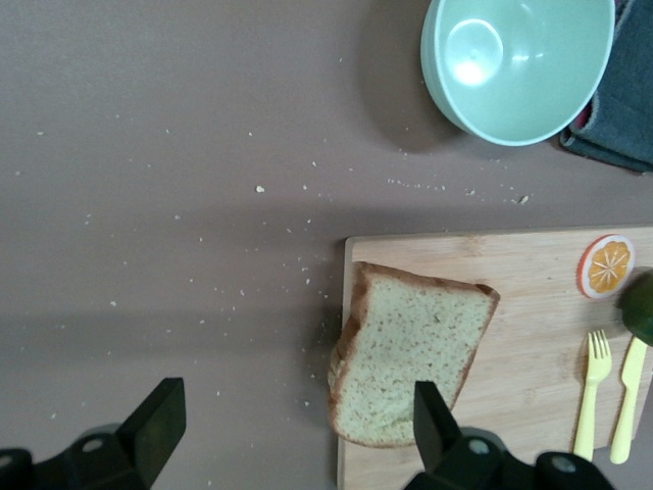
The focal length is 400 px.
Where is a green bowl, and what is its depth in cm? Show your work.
Location: (517, 63)
Opposite edges: (422, 73), (603, 73)
Size in pixels = 603 - 422 = 181 px
Actual size ~ 11.4 cm
Depth = focal length * actual size / size in pixels = 400 * 11.4 / 181 = 25.2 cm
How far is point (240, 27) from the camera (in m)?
0.234
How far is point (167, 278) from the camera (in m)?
0.262
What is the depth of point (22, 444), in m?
0.267
